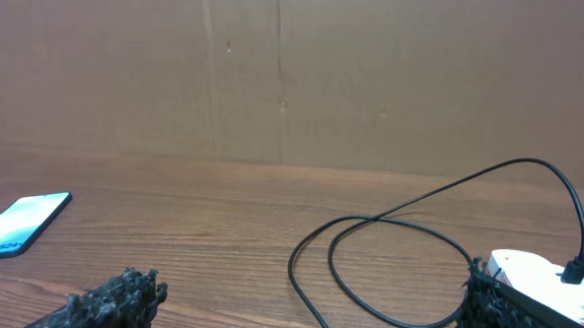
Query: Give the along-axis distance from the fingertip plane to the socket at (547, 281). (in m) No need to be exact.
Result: 0.14 m
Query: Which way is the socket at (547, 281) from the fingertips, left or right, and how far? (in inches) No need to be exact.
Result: 8 in to the right
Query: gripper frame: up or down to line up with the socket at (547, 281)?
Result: down
